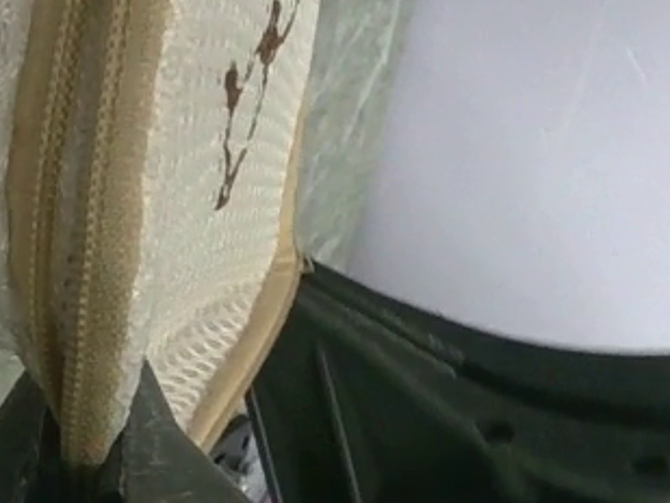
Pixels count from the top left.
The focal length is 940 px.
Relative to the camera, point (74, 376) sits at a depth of 4 in.
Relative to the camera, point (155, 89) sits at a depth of 4 in.
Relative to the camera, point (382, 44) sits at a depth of 25 in.
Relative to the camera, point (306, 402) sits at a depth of 10 in.
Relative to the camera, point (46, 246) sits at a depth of 4 in.
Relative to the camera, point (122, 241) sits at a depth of 4 in.
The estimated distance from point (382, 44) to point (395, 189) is 6 in.
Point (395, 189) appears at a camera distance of 29 in.
